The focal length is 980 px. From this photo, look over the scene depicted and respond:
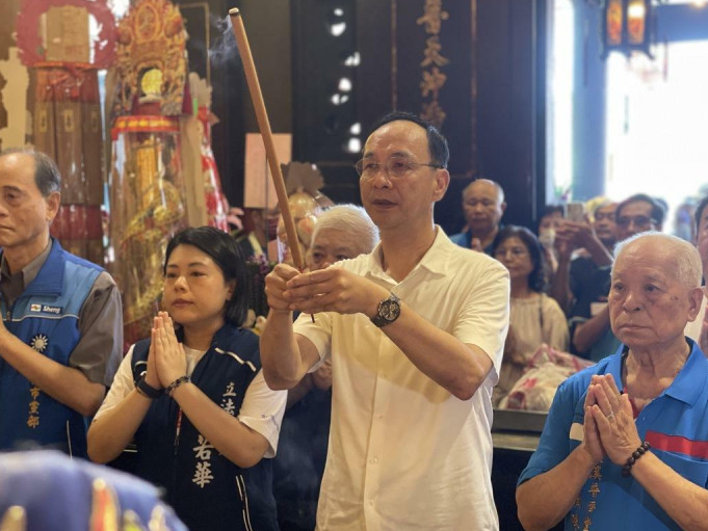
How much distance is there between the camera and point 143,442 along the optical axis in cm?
244

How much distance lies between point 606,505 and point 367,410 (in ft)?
1.75

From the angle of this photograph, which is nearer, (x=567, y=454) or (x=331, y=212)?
(x=567, y=454)

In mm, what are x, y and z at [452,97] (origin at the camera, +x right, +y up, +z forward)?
(602, 1026, 5992)

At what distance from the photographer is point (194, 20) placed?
6.27 metres

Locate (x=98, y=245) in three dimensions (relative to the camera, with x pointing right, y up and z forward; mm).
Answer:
(-1033, 80, 3969)

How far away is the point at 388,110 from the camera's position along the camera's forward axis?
620cm

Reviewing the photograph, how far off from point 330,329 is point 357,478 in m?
0.36

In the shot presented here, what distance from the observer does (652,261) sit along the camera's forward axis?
2.04 meters

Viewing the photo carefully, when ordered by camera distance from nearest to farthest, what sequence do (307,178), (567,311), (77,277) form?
(77,277) < (307,178) < (567,311)

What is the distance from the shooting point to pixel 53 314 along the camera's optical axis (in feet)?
8.77

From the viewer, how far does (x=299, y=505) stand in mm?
2829

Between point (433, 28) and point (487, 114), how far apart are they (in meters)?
0.62

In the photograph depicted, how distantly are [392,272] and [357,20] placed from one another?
169 inches

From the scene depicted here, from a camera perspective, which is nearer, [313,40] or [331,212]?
[331,212]

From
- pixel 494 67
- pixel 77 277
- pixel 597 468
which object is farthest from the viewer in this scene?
pixel 494 67

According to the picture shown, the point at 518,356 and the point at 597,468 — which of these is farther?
the point at 518,356

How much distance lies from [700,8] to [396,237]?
12.7 meters

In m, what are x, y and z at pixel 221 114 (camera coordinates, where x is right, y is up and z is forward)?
(-0.86, 0.98, 6.41)

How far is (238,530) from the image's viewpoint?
2305mm

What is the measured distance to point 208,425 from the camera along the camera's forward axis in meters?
2.30

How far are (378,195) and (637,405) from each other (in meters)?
0.70

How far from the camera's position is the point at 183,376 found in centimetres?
235
